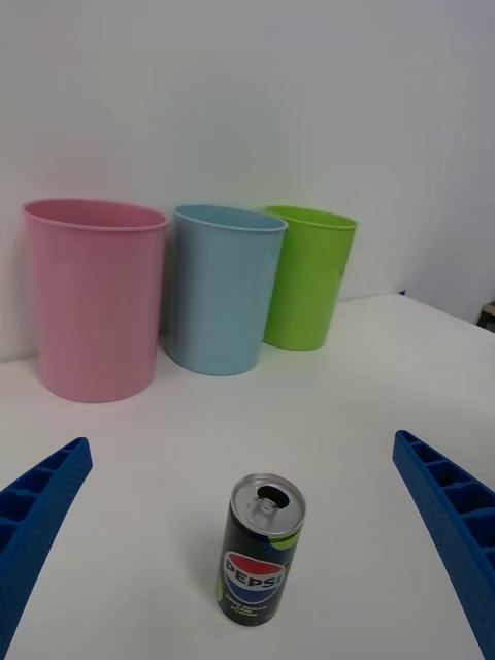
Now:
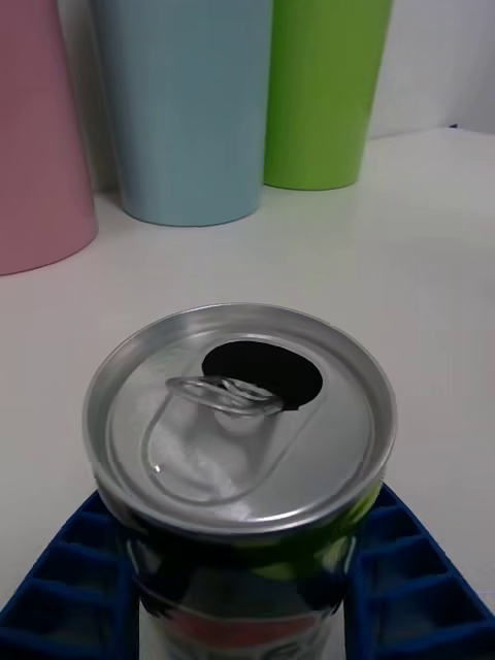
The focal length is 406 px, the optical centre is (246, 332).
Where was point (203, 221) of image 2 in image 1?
[224, 372]
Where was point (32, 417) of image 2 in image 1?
[143, 498]
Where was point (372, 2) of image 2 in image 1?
[337, 253]
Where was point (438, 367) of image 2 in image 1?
[352, 488]
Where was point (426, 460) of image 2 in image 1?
[336, 536]
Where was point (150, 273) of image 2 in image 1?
[193, 411]
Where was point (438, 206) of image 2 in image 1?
[375, 372]
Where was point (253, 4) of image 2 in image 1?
[268, 265]
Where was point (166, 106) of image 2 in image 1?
[212, 311]
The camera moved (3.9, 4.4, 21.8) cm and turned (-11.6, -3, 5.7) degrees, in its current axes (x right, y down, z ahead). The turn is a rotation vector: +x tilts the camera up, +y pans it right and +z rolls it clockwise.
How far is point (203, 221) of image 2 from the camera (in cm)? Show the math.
Same point in image 1: (224, 372)
Lens distortion: small
Corrected for the turn = (224, 372) rotated by (11.6, 3, -5.7) degrees = (245, 291)
Parallax in y = 291 - 221 = 70 px
Pixels from centre = 291 - 332 = -41 px
Depth = (focal length · move down - pixels from centre · move ahead) / parallax = (406 · 4.4 - (-41) · 21.8) / 70 = (1786.4 - (-893.8)) / 70 = 2680.2 / 70 = 38.3 cm
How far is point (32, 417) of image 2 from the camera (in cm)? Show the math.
Same point in image 1: (143, 498)
Lens distortion: small
Corrected for the turn = (143, 498) rotated by (11.6, 3, -5.7) degrees = (183, 415)
Parallax in x = 183 - 32 = 151 px
Pixels from centre = 183 - 246 = -63 px
Depth = (focal length · move right - pixels from centre · move ahead) / parallax = (406 · 3.9 - (-63) · 21.8) / 151 = (1583.4 - (-1373.4)) / 151 = 2956.8 / 151 = 19.6 cm
